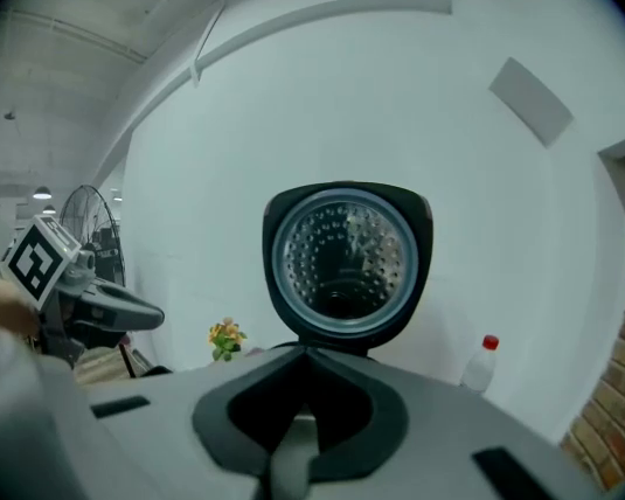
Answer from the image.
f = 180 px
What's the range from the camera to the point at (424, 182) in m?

0.378 m

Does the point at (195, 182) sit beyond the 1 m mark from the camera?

No

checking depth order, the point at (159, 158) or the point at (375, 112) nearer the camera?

The point at (375, 112)

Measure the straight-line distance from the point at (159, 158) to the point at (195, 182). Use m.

0.477 m

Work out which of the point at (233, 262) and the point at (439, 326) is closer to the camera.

The point at (439, 326)

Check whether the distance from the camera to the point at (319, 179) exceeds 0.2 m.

Yes

